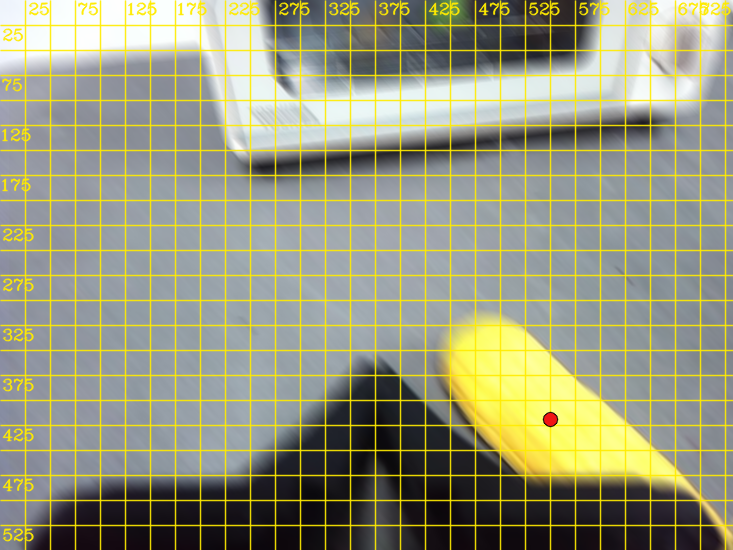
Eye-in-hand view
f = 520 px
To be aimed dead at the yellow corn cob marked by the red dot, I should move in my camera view down.
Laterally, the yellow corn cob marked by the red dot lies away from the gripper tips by 62 millimetres to the right.
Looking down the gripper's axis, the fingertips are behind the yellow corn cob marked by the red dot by 54 millimetres.
